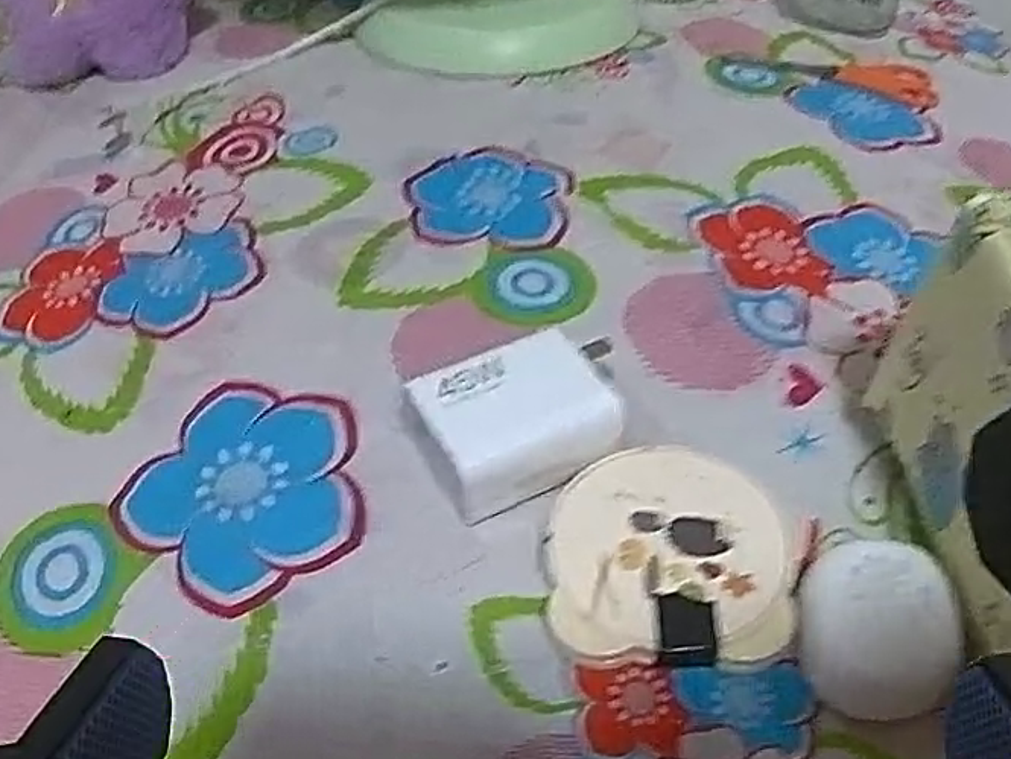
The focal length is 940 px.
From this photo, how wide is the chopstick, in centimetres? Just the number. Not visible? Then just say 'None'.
None
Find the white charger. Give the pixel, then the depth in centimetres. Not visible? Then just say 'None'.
[513, 414], 28.1 centimeters
